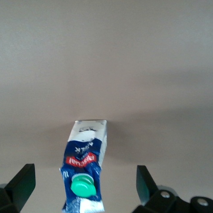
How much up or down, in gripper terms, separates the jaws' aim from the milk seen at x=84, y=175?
Roughly 4.5 cm down.
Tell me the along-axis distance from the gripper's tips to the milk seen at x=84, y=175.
7.2 cm in the pointing direction.
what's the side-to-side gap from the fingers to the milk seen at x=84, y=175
Close to 0.8 cm left.
